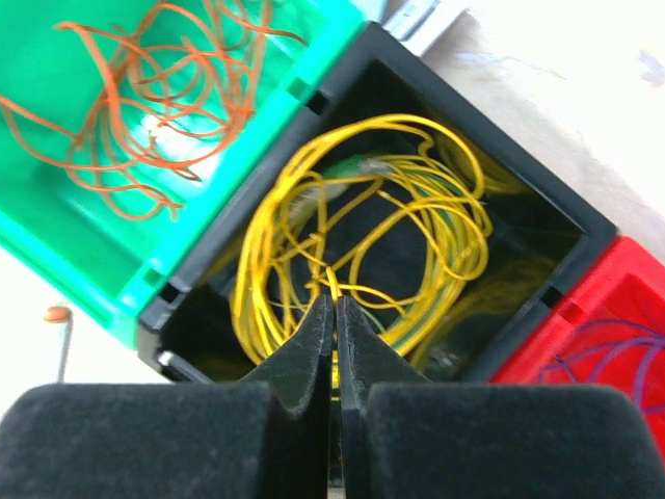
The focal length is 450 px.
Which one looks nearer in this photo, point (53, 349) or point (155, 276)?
point (155, 276)

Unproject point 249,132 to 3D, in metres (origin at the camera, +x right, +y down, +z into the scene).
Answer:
(-0.030, -0.043, 0.165)

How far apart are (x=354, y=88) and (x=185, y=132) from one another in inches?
4.12

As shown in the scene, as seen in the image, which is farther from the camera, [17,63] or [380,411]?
[17,63]

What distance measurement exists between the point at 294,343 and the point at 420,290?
0.153m

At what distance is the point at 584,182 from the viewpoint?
238mm

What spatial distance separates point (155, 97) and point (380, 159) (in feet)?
0.391

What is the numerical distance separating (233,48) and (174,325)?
0.133 metres

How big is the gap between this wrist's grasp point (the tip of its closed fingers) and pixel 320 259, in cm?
8.7

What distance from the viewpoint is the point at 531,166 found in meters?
0.162

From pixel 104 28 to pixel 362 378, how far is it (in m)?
0.213

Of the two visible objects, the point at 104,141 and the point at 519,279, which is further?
the point at 104,141

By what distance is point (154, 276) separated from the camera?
17.1 centimetres

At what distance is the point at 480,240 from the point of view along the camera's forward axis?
0.688 feet

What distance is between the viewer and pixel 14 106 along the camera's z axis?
18.6 centimetres

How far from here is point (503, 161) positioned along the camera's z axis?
162 mm

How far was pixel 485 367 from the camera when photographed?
17.0cm

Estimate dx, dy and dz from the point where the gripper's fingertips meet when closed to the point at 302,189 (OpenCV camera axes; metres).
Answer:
(-0.014, -0.045, 0.060)

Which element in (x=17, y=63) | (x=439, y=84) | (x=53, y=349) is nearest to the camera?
(x=439, y=84)

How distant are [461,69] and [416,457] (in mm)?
240

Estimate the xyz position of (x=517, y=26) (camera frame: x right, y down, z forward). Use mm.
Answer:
(96, -115, 232)

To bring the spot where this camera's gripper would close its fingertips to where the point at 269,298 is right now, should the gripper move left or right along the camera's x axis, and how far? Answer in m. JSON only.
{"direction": "left", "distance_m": 0.033}

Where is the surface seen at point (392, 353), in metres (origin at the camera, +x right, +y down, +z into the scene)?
(0.012, 0.022, 0.093)

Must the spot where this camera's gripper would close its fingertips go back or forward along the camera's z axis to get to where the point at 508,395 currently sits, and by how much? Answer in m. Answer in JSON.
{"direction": "back", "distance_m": 0.116}

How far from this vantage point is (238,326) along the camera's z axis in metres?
0.229

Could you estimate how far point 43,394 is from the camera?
34 millimetres

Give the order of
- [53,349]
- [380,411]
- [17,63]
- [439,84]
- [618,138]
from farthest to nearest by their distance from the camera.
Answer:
[53,349] > [618,138] > [17,63] > [439,84] > [380,411]
